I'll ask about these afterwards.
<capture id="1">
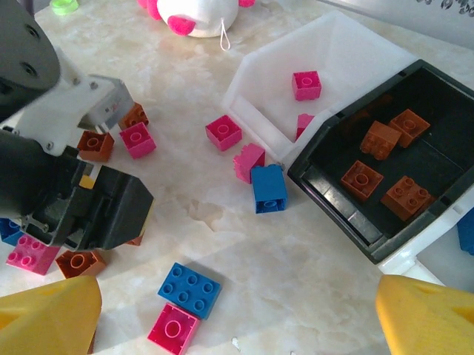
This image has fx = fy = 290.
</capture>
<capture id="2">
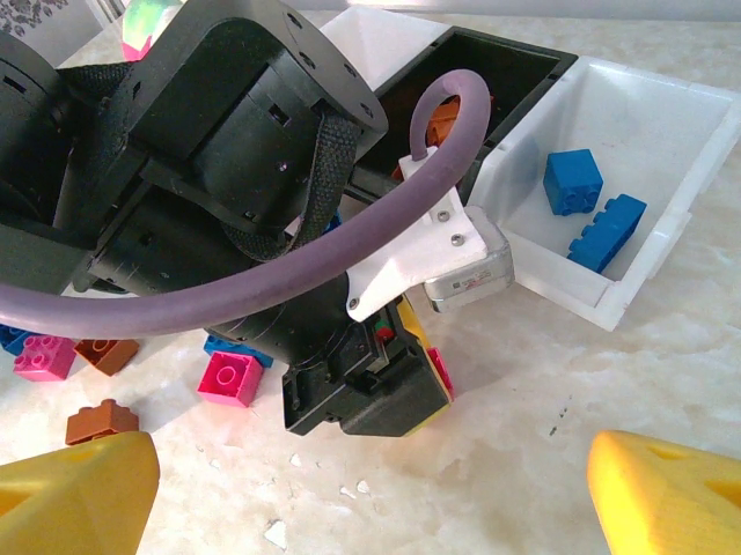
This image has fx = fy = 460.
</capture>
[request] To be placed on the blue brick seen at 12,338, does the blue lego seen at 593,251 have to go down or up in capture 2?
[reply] Down.
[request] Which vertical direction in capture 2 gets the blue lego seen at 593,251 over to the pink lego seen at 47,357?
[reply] Down.
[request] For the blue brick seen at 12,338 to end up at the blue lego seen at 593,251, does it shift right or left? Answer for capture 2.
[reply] Right.
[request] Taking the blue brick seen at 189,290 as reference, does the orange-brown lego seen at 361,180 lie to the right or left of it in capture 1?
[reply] Right.
